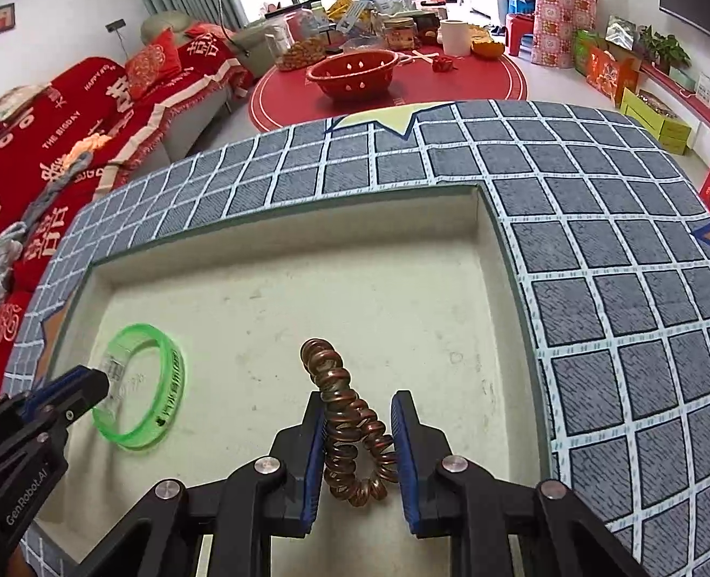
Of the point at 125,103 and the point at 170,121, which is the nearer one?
the point at 170,121

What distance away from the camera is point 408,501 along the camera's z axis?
6.6 cm

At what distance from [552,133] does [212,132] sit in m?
1.95

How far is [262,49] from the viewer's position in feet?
5.69

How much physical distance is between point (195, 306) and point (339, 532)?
152 mm

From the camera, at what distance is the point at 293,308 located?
17.1cm

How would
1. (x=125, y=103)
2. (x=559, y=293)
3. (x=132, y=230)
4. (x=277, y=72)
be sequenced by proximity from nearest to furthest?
(x=559, y=293) < (x=132, y=230) < (x=277, y=72) < (x=125, y=103)

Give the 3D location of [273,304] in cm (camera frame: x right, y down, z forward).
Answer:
(-4.4, 0.8, 17.6)

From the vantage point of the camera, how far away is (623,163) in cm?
19.0

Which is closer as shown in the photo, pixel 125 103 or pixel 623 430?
pixel 623 430

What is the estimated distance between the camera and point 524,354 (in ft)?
0.35

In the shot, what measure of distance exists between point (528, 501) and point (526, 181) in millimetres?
198

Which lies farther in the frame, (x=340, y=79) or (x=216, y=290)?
(x=340, y=79)

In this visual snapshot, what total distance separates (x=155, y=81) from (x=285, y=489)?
214.8 centimetres

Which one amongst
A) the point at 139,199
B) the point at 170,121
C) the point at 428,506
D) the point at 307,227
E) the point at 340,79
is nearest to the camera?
the point at 428,506

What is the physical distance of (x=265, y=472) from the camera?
69 mm

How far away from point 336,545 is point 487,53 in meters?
0.92

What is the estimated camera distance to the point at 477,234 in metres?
0.17

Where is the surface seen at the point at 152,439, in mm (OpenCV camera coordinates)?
(-110, 78, 141)

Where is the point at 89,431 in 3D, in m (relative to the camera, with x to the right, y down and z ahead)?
(-0.181, 0.091, 0.155)

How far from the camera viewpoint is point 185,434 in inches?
5.59

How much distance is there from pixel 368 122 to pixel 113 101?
1979mm

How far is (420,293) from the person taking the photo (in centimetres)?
16.2
